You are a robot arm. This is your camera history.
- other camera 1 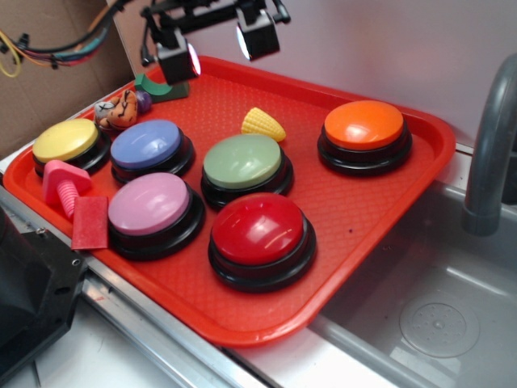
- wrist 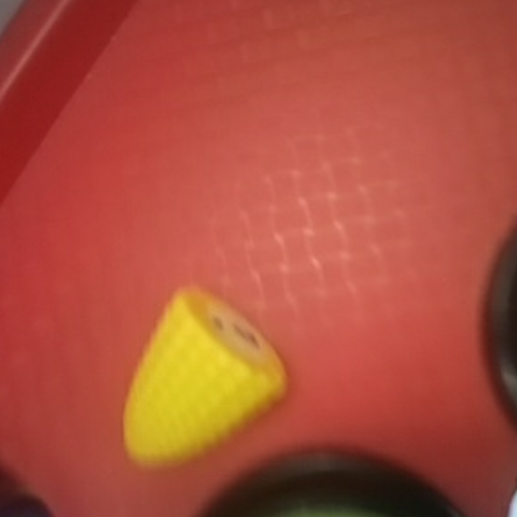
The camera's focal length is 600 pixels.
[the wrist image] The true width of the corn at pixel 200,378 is 0.029 metres.
